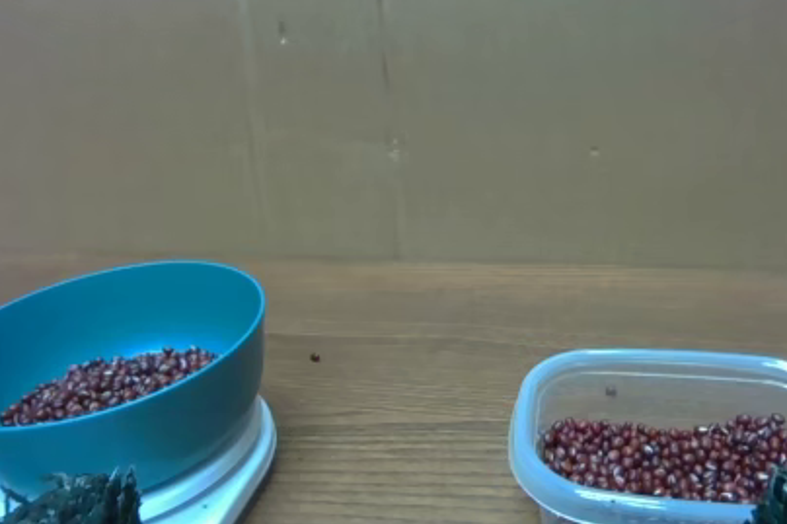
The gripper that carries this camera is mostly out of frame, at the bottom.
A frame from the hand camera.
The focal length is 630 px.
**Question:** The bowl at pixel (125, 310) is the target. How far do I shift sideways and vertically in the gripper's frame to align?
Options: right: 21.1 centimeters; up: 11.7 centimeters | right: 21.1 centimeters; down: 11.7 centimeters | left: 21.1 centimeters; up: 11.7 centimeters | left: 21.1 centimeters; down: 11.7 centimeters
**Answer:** left: 21.1 centimeters; down: 11.7 centimeters

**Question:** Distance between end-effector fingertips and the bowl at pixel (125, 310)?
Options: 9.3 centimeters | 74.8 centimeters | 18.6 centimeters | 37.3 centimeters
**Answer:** 37.3 centimeters

